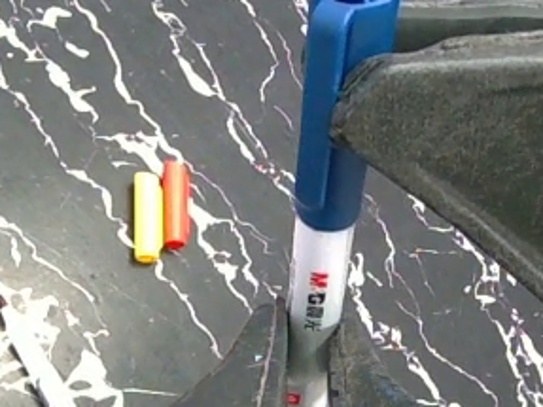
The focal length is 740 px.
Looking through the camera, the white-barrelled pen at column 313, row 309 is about 13.6 cm away.
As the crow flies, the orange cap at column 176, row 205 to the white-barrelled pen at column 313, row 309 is 23.1 cm.
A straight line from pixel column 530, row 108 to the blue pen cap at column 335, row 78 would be 2.8 cm long.
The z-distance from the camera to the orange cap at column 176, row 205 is 36.0 cm.
